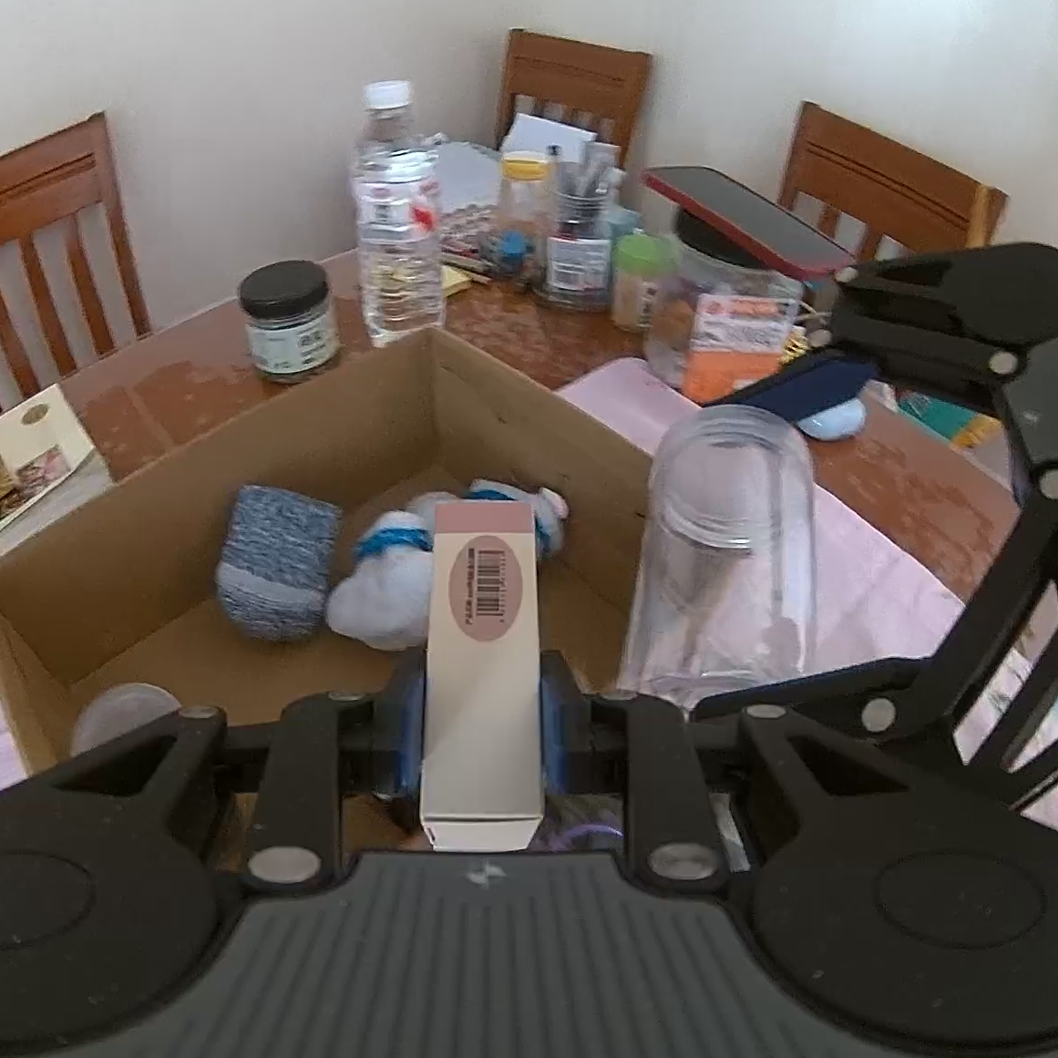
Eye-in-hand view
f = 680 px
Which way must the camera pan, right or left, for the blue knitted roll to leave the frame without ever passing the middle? right
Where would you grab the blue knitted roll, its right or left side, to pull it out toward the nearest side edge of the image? left
